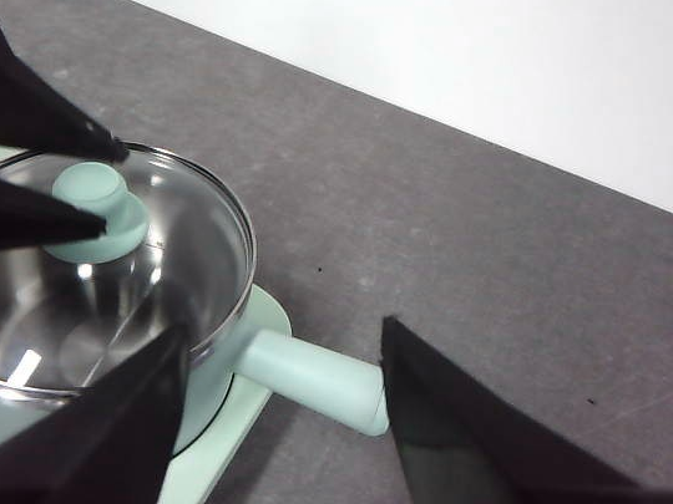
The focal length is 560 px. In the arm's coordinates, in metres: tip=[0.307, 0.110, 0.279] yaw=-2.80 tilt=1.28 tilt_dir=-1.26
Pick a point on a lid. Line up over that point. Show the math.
Lid: pixel (188, 230)
Spot straight below the gripper: below the picture
Gap right in the picture ≈ -0.043 m
Gap up in the picture ≈ 0.162 m
Picture right, in the arm's axes = (cos(yaw), sin(yaw)) = (cos(-2.80), sin(-2.80)) = (-0.942, -0.335)
Picture up, in the arm's axes = (-sin(yaw), cos(yaw)) = (0.335, -0.942)
Move = gap right × picture right + gap up × picture up = -0.043 × (-0.942, -0.335) + 0.162 × (0.335, -0.942) = (0.095, -0.138) m
New position = tip + move = (0.307, 0.110) + (0.095, -0.138) = (0.402, -0.028) m
Distance to move = √(0.095² + (-0.138)²) = 0.168 m
Lined up to begin with (within 0.02 m)? 0.168 ≥ 0.02, so no
